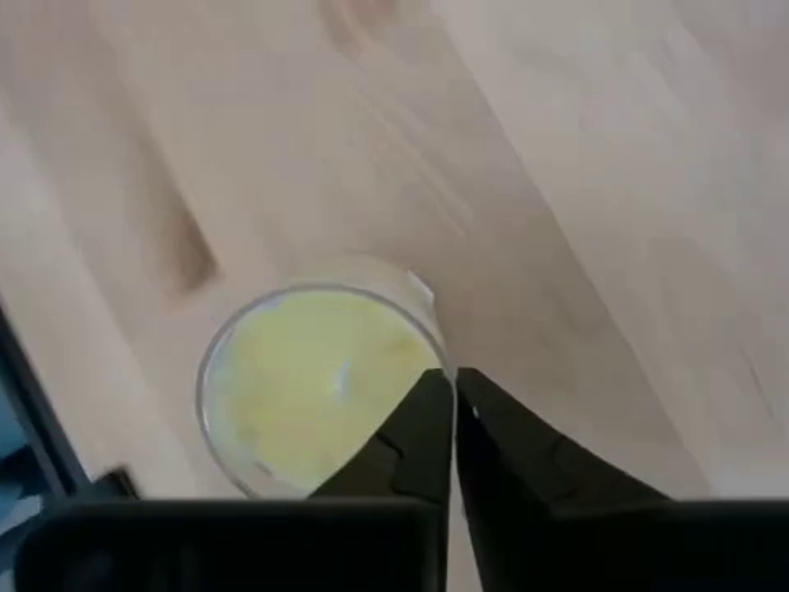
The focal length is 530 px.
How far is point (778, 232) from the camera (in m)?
0.126
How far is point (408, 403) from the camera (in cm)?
8.7
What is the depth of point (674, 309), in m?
0.135
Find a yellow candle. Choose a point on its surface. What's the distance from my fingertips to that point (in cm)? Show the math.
Where the fingertips would meet: at (448, 390), depth ≈ 10.9 cm
Yellow candle: at (322, 356), depth ≈ 13.5 cm
Forward = object depth - fingertip depth = 13.5 - 10.9 = 2.6 cm
Right of the fingertips ≈ -2.9 cm
Down from the fingertips ≈ -0.4 cm
Straight-line distance = √(forward² + right² + down²) = √(2.6² + (-2.9)² + (-0.4)²) = 3.9 cm
